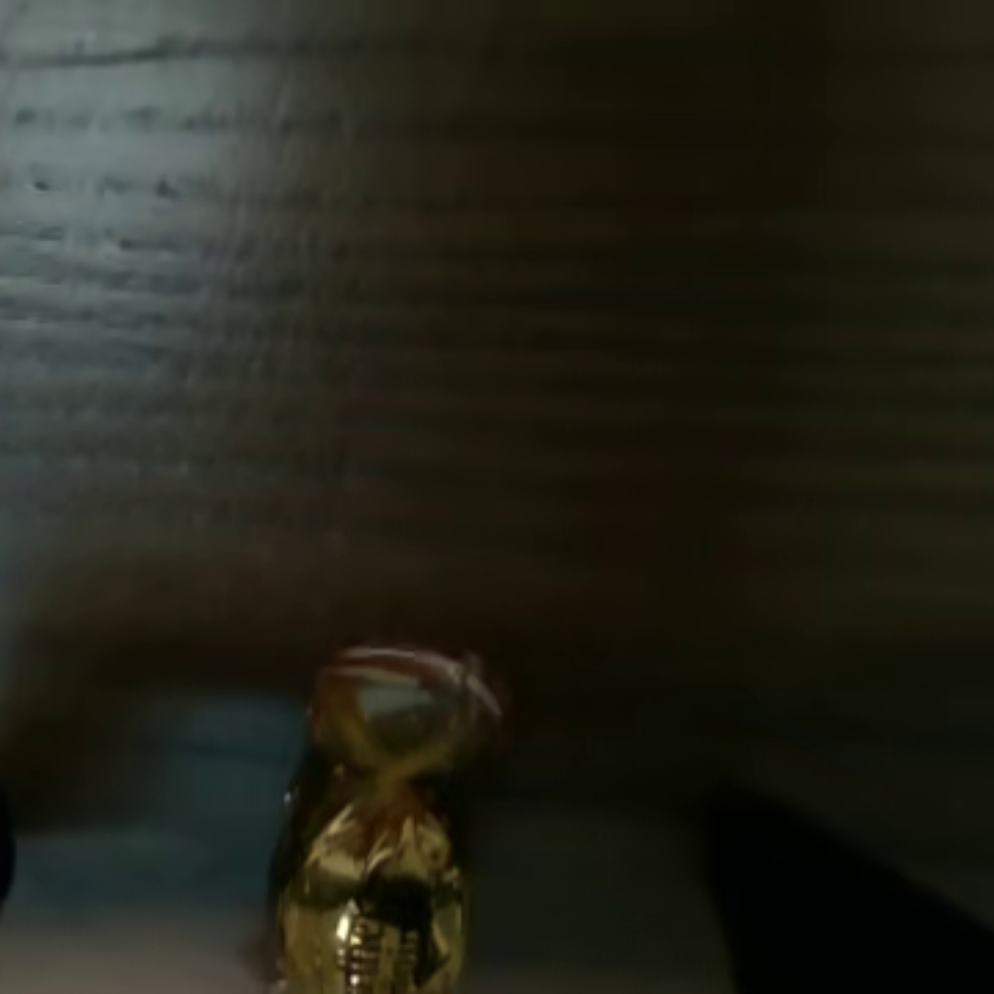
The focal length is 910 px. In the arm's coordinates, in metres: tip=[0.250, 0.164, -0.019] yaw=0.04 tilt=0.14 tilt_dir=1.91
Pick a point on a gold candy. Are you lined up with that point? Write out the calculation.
Gold candy: at (376, 846)
Where the gripper would land: (367, 783)
Error right in the image ≈ 0.002 m
Error up in the image ≈ 0.002 m
Image right, in the arm's axes = (cos(yaw), sin(yaw)) = (cos(0.04), sin(0.04)) = (0.999, 0.040)
Image up, in the arm's axes = (-sin(yaw), cos(yaw)) = (-0.040, 0.999)
Move = error right × image right + error up × image up = 0.002 × (0.999, 0.040) + 0.002 × (-0.040, 0.999) = (0.002, 0.002) m
New position = tip + move = (0.250, 0.164) + (0.002, 0.002) = (0.252, 0.166) m
Distance to move = √(0.002² + 0.002²) = 0.003 m
Lined up (within 0.02 m)? 0.003 < 0.02, so yes
